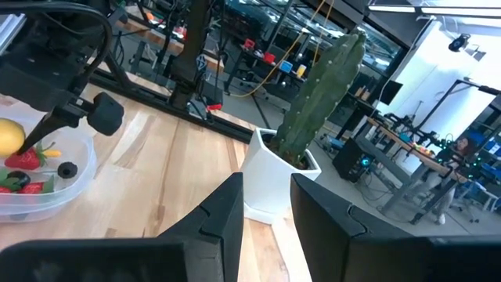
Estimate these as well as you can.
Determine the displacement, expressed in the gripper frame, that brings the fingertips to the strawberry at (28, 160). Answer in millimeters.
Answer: Measured from the fingertips in the gripper frame, the strawberry at (28, 160) lies 288mm to the left, 80mm down and 191mm forward.
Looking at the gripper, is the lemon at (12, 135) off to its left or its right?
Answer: Hmm, left.
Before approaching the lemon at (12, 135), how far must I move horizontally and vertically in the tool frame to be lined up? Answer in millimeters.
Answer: Aligning the claw with the lemon at (12, 135) in the gripper's frame takes 251mm to the left and 31mm down.
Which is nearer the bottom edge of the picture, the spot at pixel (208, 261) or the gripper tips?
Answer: The spot at pixel (208, 261) is closer to the bottom edge than the gripper tips.
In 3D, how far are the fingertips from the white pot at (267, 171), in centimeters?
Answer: 33.3cm.
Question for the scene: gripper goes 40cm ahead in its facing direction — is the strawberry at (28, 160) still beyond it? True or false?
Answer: False
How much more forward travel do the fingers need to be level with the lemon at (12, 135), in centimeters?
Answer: Approximately 14.5cm.
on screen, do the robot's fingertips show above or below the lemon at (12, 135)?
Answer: The robot's fingertips appear below the lemon at (12, 135) in the image.
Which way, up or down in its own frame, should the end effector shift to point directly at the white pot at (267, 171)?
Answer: To aim directly at the white pot at (267, 171), the end effector must shift, in its own frame, down.
